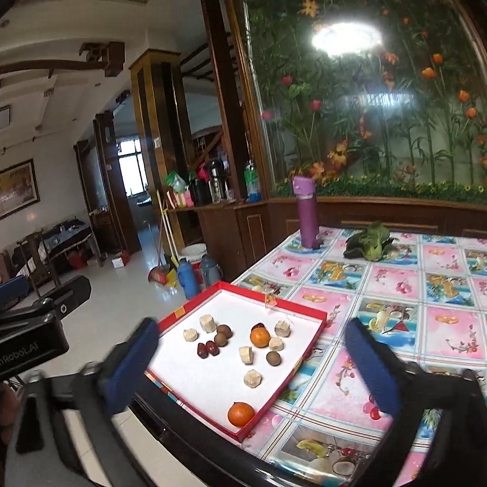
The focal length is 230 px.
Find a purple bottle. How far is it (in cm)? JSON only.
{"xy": [303, 185], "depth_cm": 63.5}
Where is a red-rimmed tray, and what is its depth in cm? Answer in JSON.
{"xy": [209, 384], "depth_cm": 29.5}
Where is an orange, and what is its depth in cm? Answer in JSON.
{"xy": [240, 413], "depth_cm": 22.0}
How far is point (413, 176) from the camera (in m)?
1.110
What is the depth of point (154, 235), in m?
3.942
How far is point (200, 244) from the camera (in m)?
2.142
